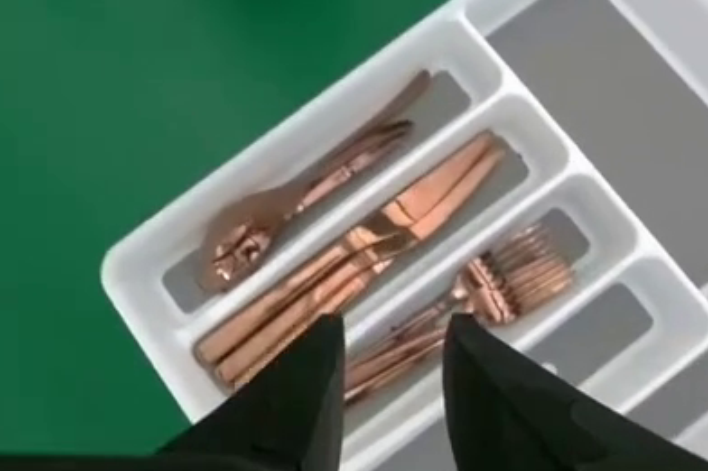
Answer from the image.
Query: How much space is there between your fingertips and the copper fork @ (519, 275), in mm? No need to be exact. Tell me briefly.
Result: My estimate: 255 mm.
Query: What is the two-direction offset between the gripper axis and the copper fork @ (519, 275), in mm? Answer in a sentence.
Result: Move 96 mm to the right and 89 mm down.
